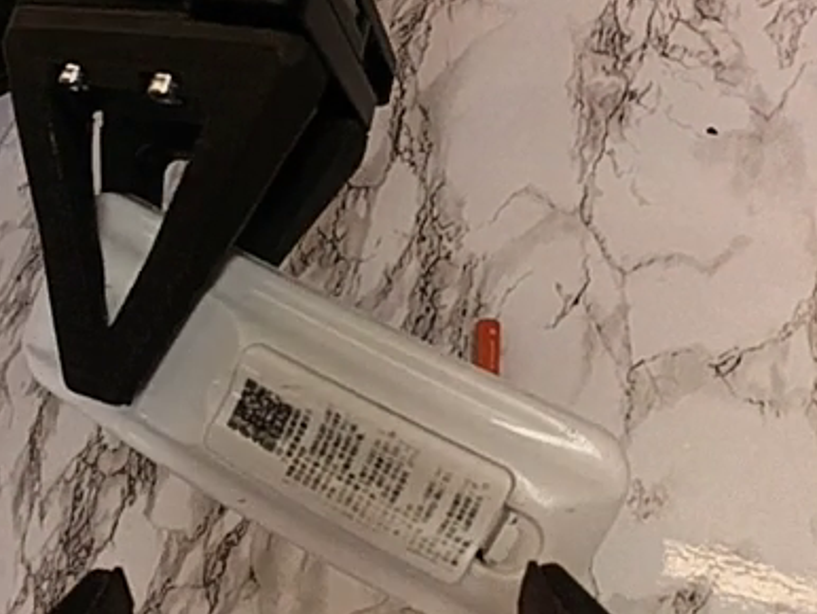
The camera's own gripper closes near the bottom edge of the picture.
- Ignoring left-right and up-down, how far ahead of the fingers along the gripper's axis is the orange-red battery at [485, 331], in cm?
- About 18.3 cm.
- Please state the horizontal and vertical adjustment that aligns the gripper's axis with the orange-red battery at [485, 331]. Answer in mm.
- 67 mm right, then 66 mm down.
